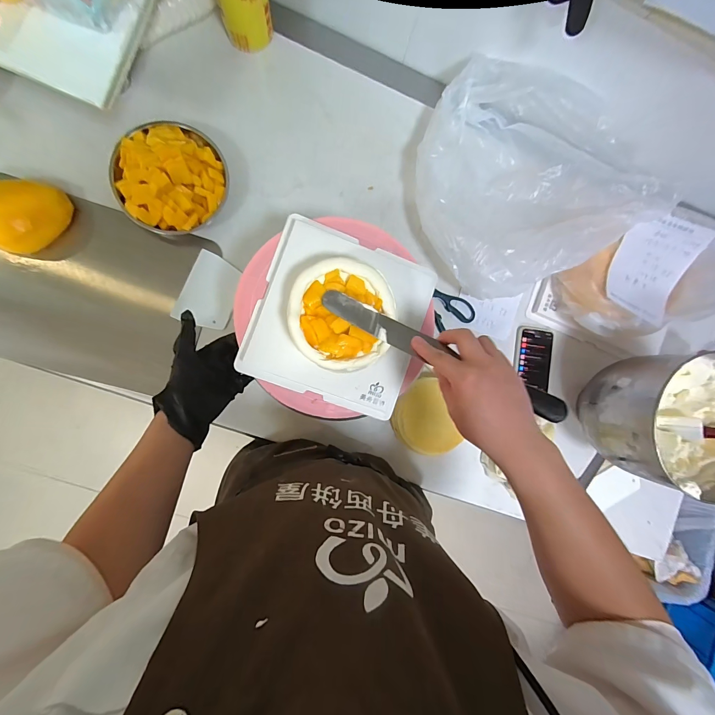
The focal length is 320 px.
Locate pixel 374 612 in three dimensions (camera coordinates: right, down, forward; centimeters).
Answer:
(1.2, 18.2, 23.1)

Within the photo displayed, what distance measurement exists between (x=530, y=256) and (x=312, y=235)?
1.205 ft

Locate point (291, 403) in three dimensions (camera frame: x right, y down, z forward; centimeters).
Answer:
(-9.6, 6.7, 47.4)

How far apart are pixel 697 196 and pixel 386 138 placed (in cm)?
85.3

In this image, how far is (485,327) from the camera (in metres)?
0.669

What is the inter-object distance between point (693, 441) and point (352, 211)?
74.1cm

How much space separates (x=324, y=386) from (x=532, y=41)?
2.289ft

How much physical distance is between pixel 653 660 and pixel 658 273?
62.0cm

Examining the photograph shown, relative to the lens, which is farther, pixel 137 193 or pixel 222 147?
pixel 222 147

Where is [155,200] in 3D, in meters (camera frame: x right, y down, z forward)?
(-0.330, -0.256, 0.527)

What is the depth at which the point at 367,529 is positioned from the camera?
0.309 meters

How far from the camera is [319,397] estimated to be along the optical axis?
47.4 cm

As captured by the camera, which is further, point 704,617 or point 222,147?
point 704,617

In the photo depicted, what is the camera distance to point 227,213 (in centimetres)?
57.7

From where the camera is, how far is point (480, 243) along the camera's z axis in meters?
0.550

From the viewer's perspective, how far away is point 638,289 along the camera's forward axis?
1.961 ft

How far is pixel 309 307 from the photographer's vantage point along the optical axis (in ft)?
1.359

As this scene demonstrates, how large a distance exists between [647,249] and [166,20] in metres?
0.940

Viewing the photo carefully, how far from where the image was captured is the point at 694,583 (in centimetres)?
105.4

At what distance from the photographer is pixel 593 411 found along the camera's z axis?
594mm

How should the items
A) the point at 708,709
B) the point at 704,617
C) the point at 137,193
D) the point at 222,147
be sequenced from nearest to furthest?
the point at 708,709, the point at 137,193, the point at 222,147, the point at 704,617

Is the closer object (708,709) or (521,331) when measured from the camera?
(708,709)

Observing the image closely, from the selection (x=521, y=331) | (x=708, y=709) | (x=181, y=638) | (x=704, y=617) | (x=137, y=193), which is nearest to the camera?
(x=181, y=638)
